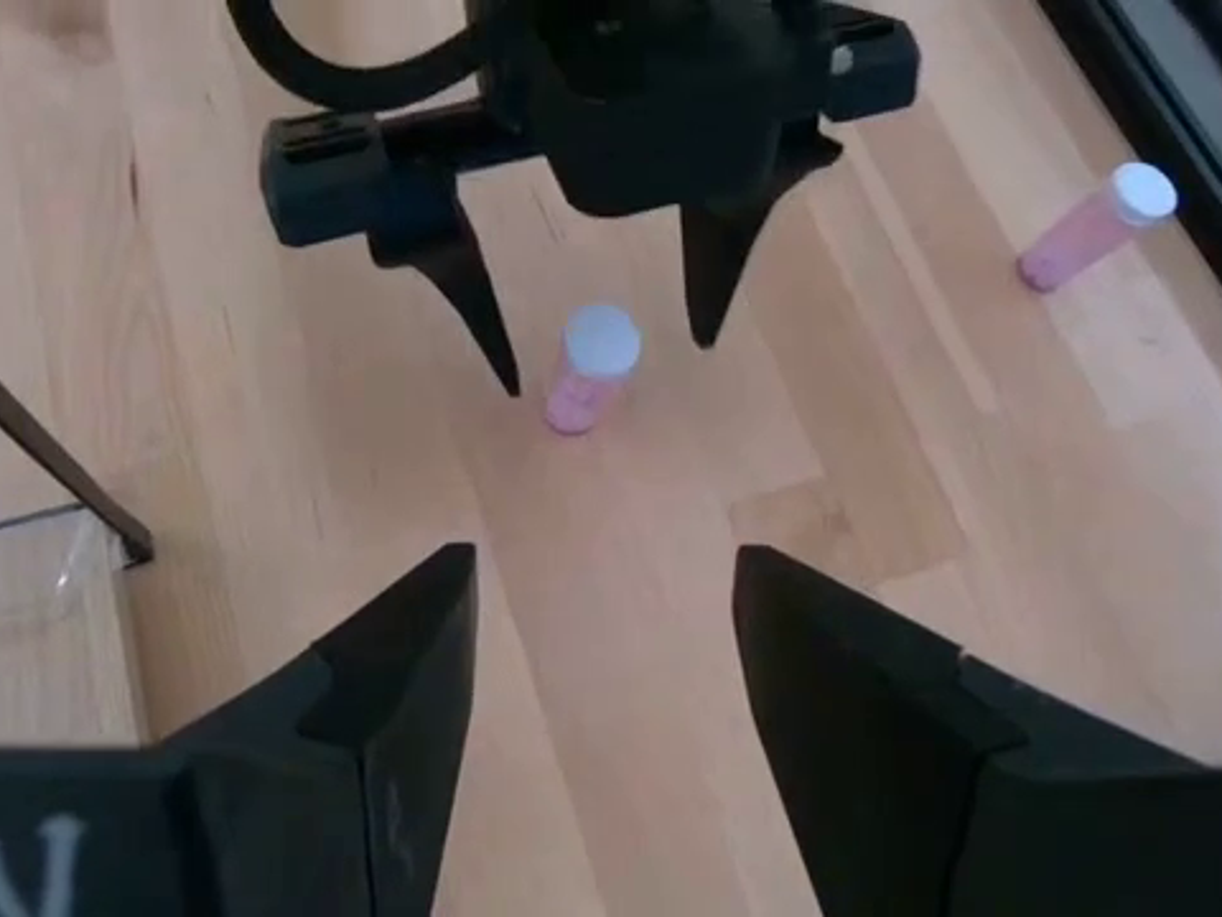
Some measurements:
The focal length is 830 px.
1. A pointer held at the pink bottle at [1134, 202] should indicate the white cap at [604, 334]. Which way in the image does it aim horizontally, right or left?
left
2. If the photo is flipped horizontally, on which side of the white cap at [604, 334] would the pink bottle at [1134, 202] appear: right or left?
left
